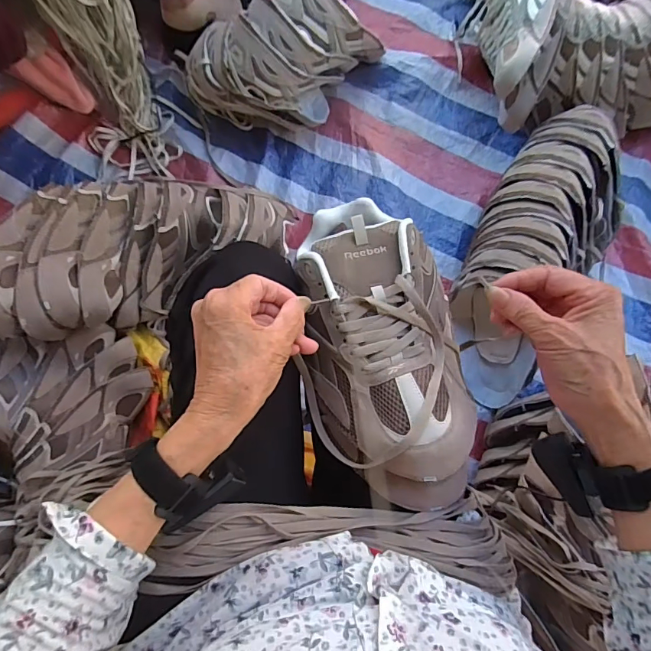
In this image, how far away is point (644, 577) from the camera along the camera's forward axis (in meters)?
0.303

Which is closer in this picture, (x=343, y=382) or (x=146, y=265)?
(x=343, y=382)

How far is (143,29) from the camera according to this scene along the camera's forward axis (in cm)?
95.1

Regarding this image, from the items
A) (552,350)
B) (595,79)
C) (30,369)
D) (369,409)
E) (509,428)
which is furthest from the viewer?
(595,79)

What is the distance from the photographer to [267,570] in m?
0.312

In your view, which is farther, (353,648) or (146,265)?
(146,265)

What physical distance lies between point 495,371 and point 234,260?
604 millimetres

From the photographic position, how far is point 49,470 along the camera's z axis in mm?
598

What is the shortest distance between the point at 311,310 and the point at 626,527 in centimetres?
30.0

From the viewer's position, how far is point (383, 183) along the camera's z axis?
34.89 inches

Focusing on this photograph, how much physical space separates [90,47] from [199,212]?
313 millimetres

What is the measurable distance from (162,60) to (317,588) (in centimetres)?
103.9

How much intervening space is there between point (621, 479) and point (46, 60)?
0.981 metres

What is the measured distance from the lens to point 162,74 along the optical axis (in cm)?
93.0

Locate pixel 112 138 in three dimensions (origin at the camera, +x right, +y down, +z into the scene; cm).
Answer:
(-41.9, -36.3, 88.0)

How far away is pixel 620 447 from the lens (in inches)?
11.98

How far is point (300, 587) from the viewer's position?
304 mm

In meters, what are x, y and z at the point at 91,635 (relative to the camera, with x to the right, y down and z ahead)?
(-0.145, 0.193, 0.247)

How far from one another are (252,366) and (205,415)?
0.046 metres

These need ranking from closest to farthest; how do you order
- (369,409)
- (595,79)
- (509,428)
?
(369,409)
(509,428)
(595,79)

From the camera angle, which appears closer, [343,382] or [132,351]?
[343,382]

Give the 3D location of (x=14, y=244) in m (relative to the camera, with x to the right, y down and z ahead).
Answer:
(-0.431, -0.109, 0.604)

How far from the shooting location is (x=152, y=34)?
96.1 centimetres
